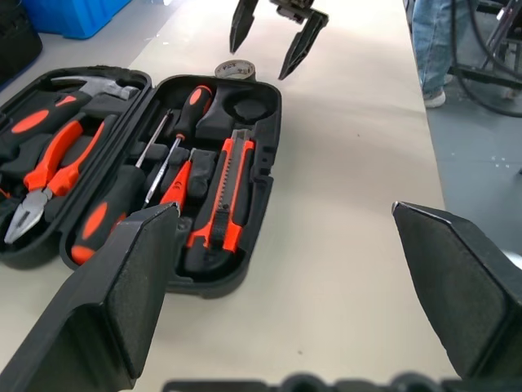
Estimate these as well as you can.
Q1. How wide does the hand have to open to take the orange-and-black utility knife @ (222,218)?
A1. ~0.04 metres

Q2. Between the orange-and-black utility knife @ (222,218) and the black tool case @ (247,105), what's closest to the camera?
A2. the orange-and-black utility knife

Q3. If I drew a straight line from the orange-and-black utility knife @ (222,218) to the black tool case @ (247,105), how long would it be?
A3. ~0.15 metres

